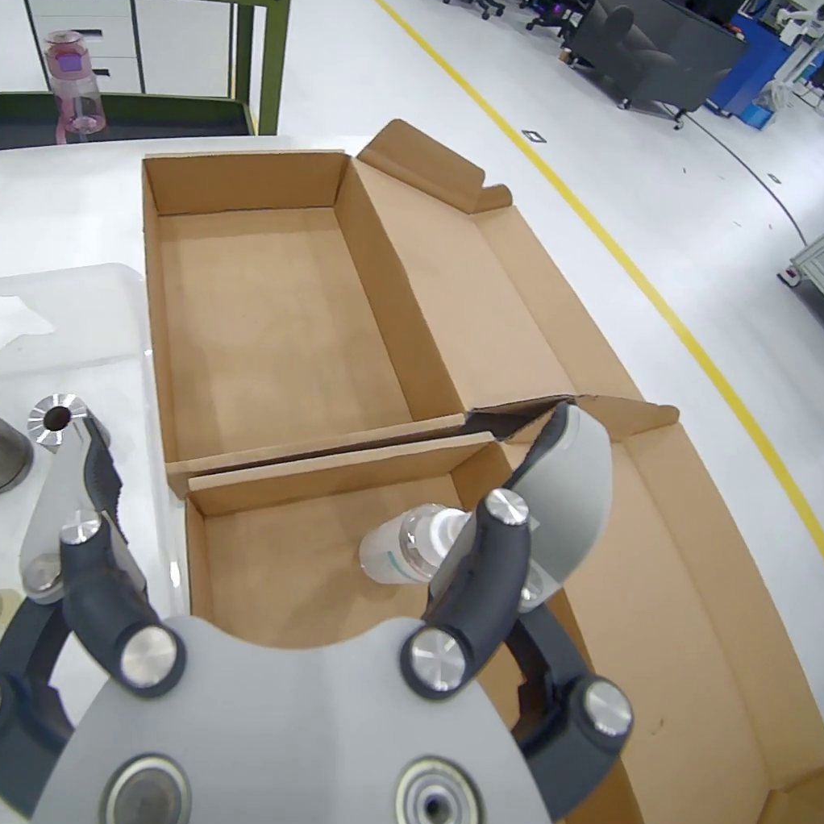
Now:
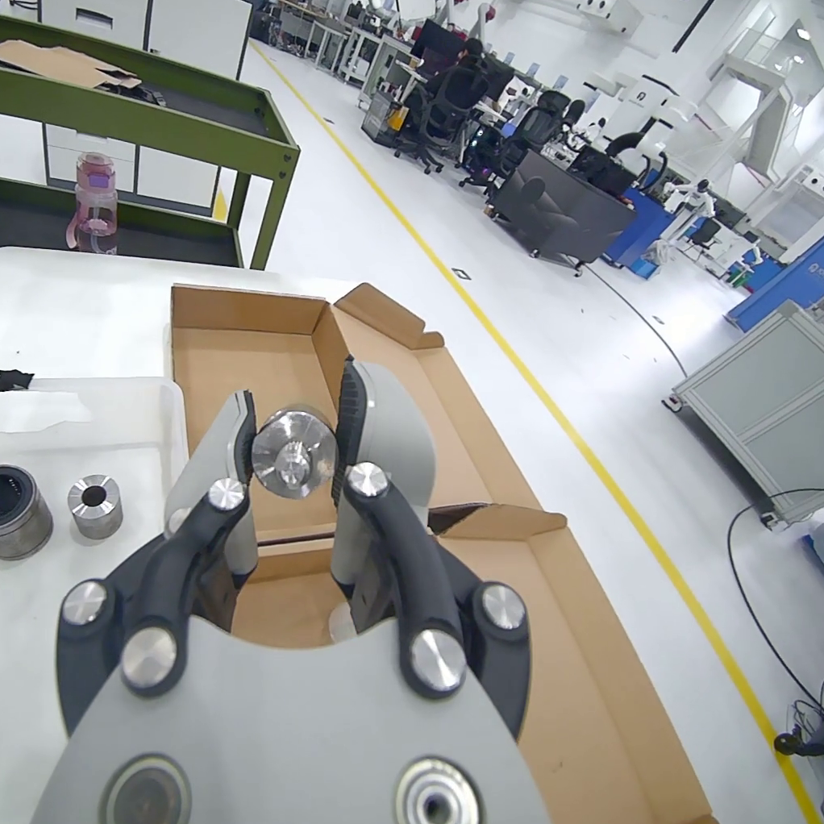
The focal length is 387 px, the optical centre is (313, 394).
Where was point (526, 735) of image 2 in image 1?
[621, 695]
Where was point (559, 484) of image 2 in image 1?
[654, 375]
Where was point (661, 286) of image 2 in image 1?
[777, 138]
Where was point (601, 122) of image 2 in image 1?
out of view
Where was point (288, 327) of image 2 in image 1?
[301, 199]
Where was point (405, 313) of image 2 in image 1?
[457, 159]
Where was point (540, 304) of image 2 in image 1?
[631, 165]
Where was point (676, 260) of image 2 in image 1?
[793, 107]
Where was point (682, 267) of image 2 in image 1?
[801, 115]
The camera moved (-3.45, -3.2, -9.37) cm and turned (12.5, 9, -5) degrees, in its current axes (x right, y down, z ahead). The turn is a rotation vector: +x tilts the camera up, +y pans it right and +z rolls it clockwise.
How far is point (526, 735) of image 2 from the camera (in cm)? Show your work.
Match in image 1: (621, 695)
Lens distortion: too large to triangulate
Depth ≈ 28.5 cm
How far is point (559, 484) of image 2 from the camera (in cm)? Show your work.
Match in image 1: (654, 375)
Lens distortion: too large to triangulate
Depth ≈ 146.4 cm
